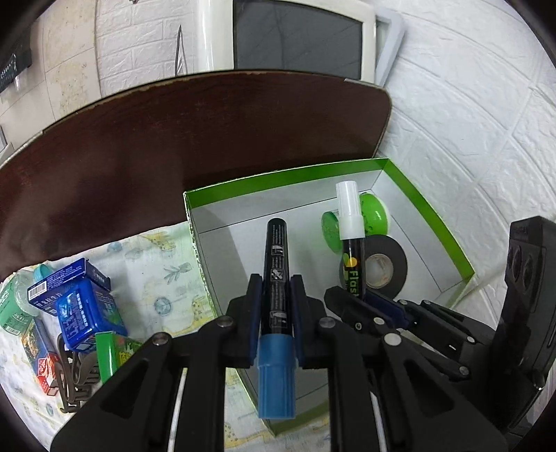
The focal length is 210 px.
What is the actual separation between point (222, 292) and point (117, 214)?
136mm

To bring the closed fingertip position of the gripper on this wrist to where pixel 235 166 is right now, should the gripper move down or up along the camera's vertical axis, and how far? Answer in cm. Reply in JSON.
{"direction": "up", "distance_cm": 9.3}

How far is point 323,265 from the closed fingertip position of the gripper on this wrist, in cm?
11.6

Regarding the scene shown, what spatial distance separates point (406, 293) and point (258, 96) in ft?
0.892

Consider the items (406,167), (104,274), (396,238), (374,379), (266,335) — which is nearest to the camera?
(374,379)

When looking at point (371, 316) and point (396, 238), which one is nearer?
point (371, 316)

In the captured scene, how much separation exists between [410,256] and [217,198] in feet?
0.868

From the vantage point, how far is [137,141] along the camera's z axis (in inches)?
5.15

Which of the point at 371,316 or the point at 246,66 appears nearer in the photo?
the point at 371,316

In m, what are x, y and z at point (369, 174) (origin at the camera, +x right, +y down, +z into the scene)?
(0.132, -0.078, 0.285)

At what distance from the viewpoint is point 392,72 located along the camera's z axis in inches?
8.09

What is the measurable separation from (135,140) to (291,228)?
19.4 centimetres

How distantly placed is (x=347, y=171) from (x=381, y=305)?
0.181 m

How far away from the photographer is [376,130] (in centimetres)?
23.2

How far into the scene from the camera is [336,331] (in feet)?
0.237

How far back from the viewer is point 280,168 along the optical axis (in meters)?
0.224

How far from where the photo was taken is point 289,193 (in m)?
0.247

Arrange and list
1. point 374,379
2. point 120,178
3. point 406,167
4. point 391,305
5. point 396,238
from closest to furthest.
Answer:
point 374,379 < point 391,305 < point 120,178 < point 406,167 < point 396,238

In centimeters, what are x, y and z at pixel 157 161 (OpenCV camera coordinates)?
(-10.3, -5.6, 15.4)

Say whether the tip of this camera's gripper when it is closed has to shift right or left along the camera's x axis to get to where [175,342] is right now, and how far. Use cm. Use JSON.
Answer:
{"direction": "left", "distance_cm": 4.1}

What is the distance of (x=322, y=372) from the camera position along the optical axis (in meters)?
0.166

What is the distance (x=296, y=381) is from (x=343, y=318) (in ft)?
0.307

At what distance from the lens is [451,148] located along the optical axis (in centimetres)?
17.8

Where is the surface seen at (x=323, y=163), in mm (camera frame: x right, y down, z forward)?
(51, -72, 231)

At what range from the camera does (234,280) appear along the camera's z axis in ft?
0.690

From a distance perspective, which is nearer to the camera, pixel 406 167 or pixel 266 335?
pixel 266 335

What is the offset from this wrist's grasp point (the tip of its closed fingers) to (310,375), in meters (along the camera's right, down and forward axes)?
(0.030, 0.103, 0.032)
